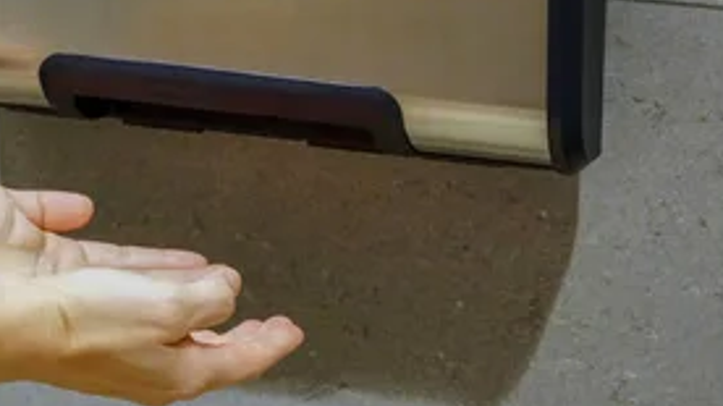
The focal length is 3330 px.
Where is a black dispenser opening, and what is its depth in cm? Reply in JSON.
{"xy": [223, 103], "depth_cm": 153.9}
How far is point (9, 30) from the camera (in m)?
1.57
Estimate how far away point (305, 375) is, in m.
1.66
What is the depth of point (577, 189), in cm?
158.0
